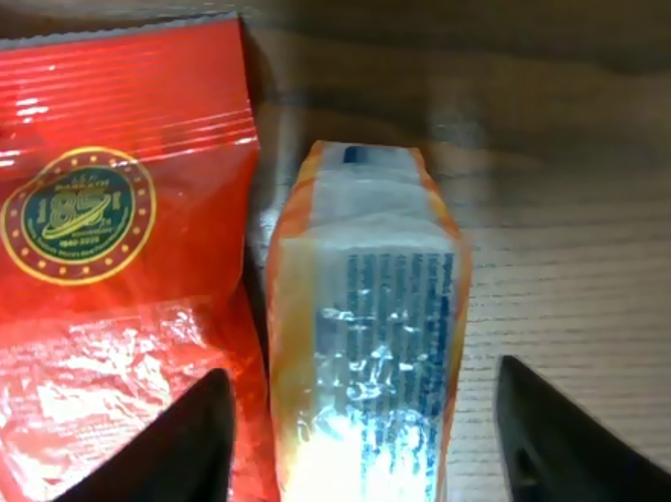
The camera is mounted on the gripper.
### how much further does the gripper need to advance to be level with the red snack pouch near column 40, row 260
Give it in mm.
That'd be 10 millimetres.

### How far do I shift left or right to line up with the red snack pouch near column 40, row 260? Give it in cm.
From here, 6 centimetres to the left.

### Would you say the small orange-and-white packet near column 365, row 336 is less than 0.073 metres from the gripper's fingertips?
yes

